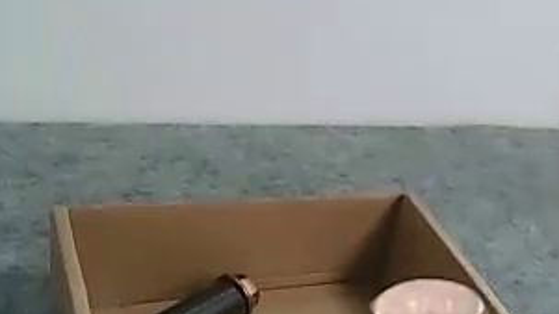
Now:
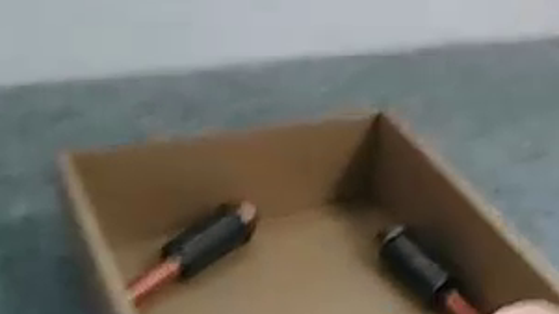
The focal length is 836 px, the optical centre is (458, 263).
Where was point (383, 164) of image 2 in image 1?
[398, 247]
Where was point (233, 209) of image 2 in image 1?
[234, 280]
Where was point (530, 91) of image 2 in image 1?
[552, 183]
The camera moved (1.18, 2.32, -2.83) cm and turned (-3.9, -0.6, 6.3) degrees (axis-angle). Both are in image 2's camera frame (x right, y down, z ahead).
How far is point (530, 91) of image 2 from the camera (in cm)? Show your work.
Match in image 1: (552, 183)
Lens distortion: small
Without the rotation = (552, 183) rotated by (3.9, 0.6, -6.3) degrees = (549, 115)
Parallax in y = 115 - 91 = 24 px
Pixels from centre = 115 - 263 = -148 px
Depth = (focal length · move down - pixels from centre · move ahead) / parallax = (836 · 2.32 - (-148) · (-2.83)) / 24 = (1939.52 - 418.84) / 24 = 1520.68 / 24 = 63.4 cm
